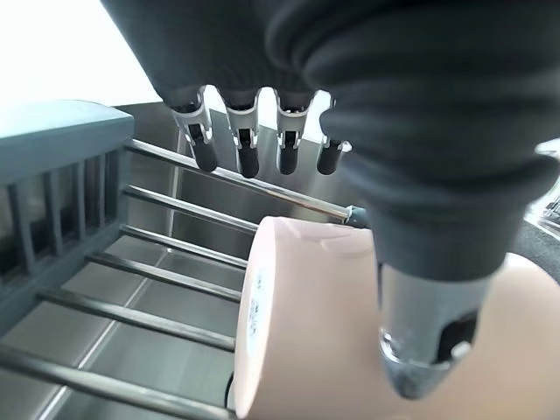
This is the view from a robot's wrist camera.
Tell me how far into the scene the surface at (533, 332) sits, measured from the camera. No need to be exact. 0.10 meters
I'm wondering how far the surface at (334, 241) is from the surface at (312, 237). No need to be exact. 0.01 meters
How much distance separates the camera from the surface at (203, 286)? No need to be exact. 0.20 meters
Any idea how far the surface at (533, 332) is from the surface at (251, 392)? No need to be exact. 0.11 meters
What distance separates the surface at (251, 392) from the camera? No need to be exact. 0.10 meters
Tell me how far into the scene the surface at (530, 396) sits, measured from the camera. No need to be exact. 0.10 meters
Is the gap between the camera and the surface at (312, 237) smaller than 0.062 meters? No
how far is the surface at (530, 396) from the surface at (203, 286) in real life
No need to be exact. 0.18 meters
